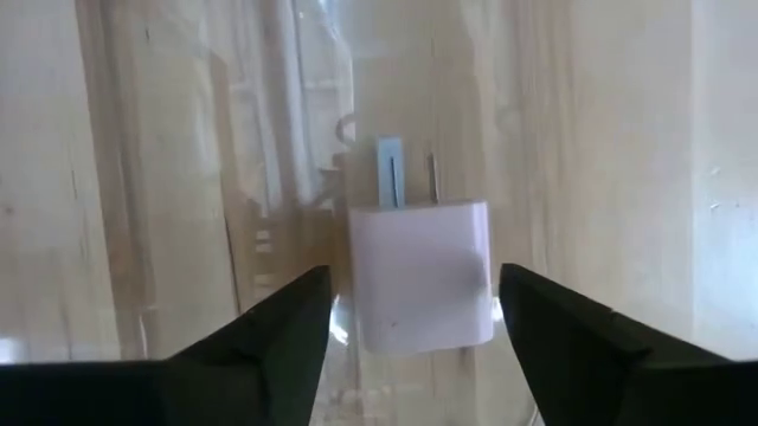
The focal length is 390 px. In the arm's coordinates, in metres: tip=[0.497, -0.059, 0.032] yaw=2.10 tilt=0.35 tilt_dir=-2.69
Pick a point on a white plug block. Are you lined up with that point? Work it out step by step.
White plug block: pixel (422, 275)
Spot straight below the gripper: (420, 273)
Offset right in the image ≈ 0.001 m
Offset up in the image ≈ -0.001 m
Image right, in the arm's axes = (cos(yaw), sin(yaw)) = (cos(2.10), sin(2.10)) = (-0.505, 0.863)
Image up, in the arm's axes = (-sin(yaw), cos(yaw)) = (-0.863, -0.505)
Move = offset right * image right + offset up * image up = 0.001 * (-0.505, 0.863) + (-0.001) * (-0.863, -0.505) = (0.000, 0.001) m
New position = tip + move = (0.497, -0.059) + (0.000, 0.001) = (0.497, -0.058) m
Length of the move = sqrt(0.000^2 + 0.001^2) = 0.001 m
Lined up (within 0.02 m)? 0.001 < 0.02, so yes
